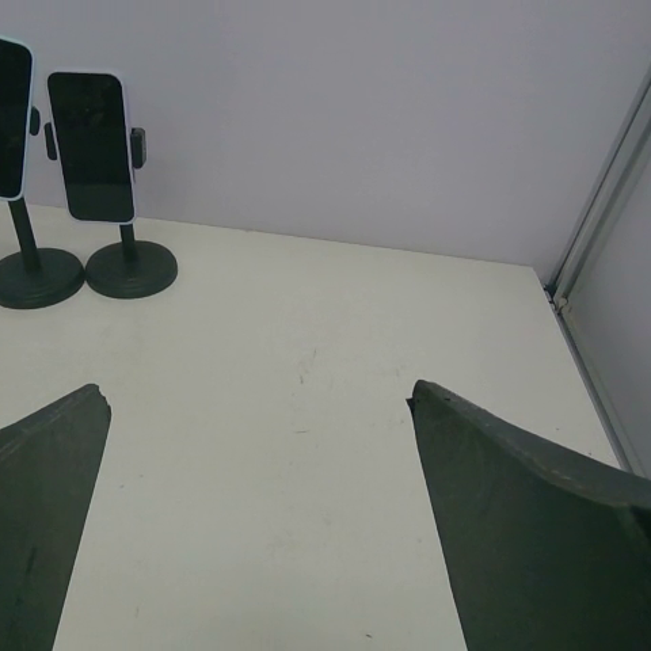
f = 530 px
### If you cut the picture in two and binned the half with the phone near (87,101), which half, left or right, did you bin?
Left

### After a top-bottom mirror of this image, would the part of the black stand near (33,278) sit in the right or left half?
Left

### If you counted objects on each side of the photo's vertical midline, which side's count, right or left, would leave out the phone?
Right

